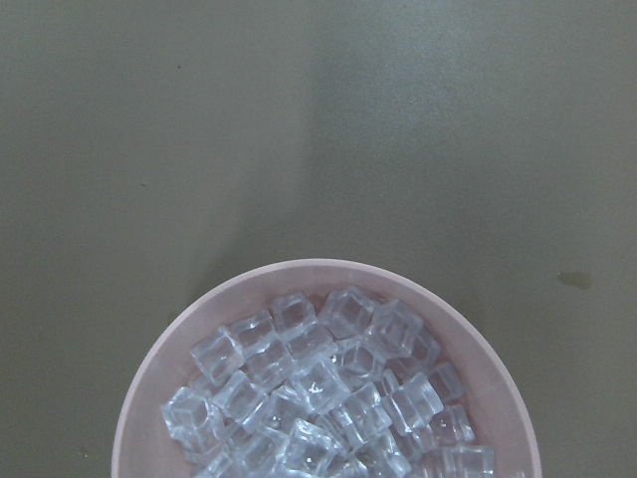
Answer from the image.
**Please report the distance between the lens and the point at x=356, y=121. Measure in centimeters.**
33.8 cm

**Compute the depth of the point at x=516, y=128 in camera coordinates. Measure in centimeters.**
32.5 cm

**Of the point at x=144, y=396 and the point at x=99, y=80, which sits deeper in the scene?**
the point at x=99, y=80

**Which is farther from the spot the photo was taken from, the point at x=364, y=302 or the point at x=41, y=73?**
the point at x=41, y=73

**The point at x=78, y=383 is less than 10 cm from camera, true? True or false?**
false

**Next, the distance between the point at x=356, y=121 and the point at x=364, y=302. Measure in centimeters.**
14.5 cm

**Find the distance between the point at x=41, y=73 and the point at x=144, y=396. Measure in centimeters.**
28.6 cm

